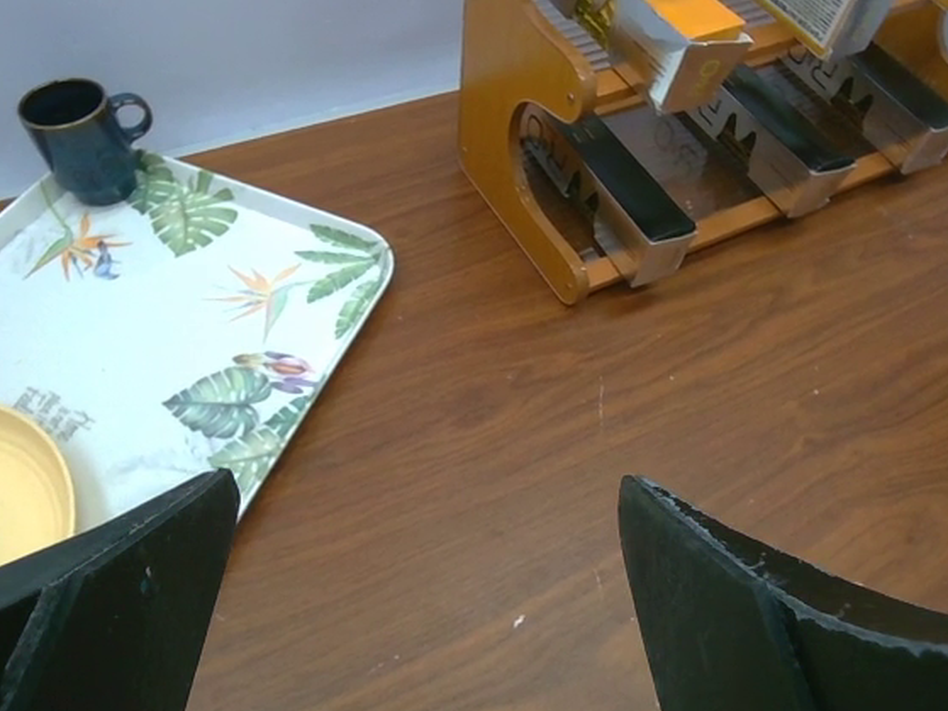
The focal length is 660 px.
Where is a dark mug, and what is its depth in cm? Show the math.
Location: (68, 114)
Edge pixels: (66, 188), (93, 81)
Size in the image = √((93 - 66)² + (188 - 81)²) = 110 px
Actual size ≈ 8.5 cm
Distance = focal length · actual size / size in the image = 660 · 8.5 / 110 = 51.0 cm
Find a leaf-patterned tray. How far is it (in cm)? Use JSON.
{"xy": [170, 326], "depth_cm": 47.8}
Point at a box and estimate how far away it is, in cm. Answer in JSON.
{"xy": [833, 7], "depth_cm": 40.3}
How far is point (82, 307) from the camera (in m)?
0.483
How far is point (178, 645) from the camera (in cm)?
11.7
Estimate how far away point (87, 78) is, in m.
0.503
